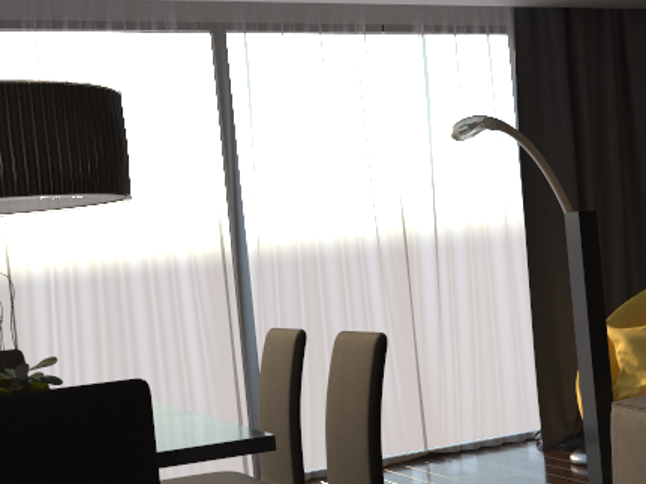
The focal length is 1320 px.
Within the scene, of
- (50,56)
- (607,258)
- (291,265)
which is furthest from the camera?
(607,258)

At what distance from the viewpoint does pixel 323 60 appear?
731cm

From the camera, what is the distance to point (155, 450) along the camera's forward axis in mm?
2917

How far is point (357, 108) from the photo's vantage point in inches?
291

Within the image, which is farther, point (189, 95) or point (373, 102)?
point (373, 102)

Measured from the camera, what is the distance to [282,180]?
23.6 feet

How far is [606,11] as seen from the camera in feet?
25.3

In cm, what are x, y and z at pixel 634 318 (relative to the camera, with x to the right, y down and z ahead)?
(155, 38, 645)

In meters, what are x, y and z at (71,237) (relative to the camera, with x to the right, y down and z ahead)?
(-1.24, -0.02, 6.75)

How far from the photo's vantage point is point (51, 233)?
6.71 meters

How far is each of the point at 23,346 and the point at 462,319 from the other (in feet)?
8.20

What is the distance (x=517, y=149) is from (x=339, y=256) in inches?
55.3

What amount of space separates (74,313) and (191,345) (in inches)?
24.4

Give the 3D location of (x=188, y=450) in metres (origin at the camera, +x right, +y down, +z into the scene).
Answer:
(-0.32, 0.50, 3.23)

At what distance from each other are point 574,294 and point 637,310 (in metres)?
2.16

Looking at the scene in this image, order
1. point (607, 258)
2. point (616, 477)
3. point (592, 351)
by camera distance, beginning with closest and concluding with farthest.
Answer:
point (616, 477) < point (592, 351) < point (607, 258)

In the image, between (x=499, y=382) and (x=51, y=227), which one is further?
(x=499, y=382)

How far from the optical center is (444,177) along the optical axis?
300 inches

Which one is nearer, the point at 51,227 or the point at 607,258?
the point at 51,227

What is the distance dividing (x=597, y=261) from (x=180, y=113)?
316 centimetres

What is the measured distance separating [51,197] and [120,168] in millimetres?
293

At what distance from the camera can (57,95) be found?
3592 mm

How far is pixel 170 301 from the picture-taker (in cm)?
689
